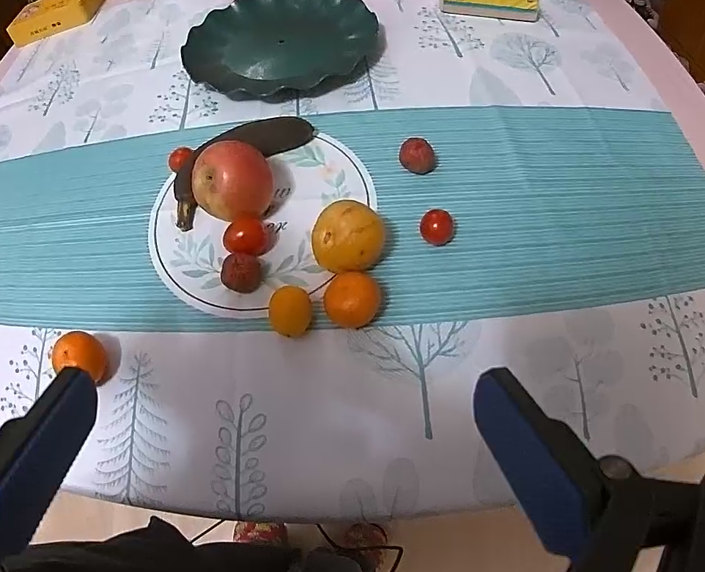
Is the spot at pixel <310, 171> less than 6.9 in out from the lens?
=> Nope.
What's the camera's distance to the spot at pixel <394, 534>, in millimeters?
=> Its depth is about 898 mm.
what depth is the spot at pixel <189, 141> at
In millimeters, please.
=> The camera is 429 mm from the spot at pixel <189, 141>.
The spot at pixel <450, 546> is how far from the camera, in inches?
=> About 34.8 in from the camera.
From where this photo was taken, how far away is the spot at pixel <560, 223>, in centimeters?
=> It's 36.8 cm away.
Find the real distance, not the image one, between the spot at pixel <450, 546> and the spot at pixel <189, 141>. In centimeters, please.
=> roughly 96.2 cm
